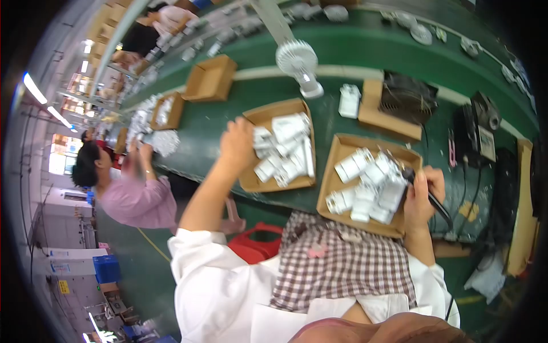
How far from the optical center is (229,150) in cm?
37.2

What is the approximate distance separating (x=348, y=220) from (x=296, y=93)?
473mm

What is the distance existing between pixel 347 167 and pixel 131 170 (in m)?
0.971

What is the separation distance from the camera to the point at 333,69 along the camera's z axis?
0.439 m

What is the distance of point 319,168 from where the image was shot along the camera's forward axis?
435mm

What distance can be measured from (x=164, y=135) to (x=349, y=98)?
2.669 feet

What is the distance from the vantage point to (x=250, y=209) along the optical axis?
1350mm

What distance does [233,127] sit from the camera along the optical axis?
0.403 meters

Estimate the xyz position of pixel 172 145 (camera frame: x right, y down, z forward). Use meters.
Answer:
(-0.484, -0.144, 0.701)

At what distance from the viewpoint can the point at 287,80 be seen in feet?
1.906

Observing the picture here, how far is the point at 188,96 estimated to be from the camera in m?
0.605

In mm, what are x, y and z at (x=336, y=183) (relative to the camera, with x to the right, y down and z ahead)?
(146, 18, 414)

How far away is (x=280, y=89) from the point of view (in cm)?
58.7

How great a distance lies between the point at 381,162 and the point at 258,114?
343 mm

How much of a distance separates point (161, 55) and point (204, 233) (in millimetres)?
2029

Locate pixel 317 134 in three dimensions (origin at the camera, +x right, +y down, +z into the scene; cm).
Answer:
(10.7, -11.3, 45.4)

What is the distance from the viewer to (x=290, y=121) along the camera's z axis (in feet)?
1.475

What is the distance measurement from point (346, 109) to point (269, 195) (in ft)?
1.047
